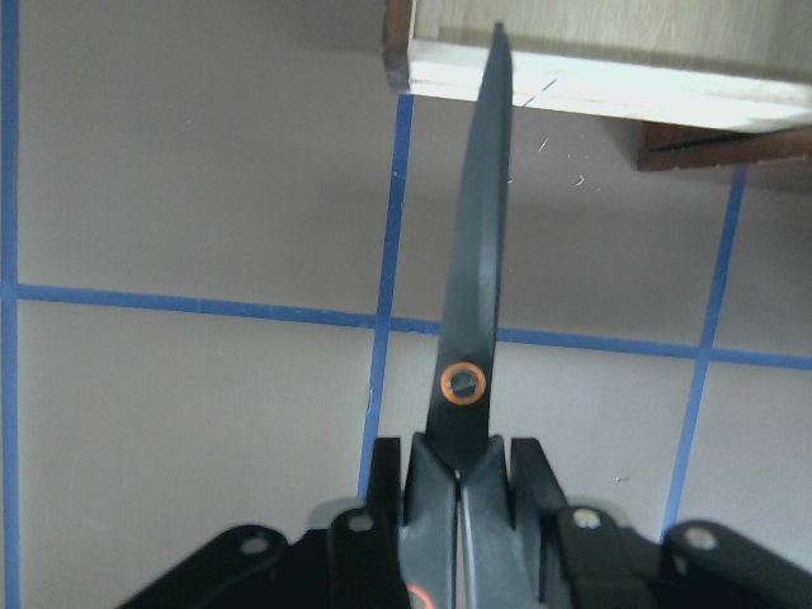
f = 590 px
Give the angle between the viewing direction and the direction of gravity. 10 deg
